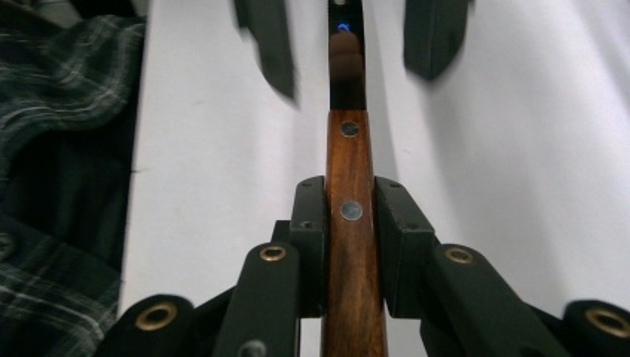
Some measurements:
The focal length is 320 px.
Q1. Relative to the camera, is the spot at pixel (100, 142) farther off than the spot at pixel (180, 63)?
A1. yes

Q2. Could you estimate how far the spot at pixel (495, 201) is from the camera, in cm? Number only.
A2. 14.3

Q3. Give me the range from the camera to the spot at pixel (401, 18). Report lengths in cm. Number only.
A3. 18.3

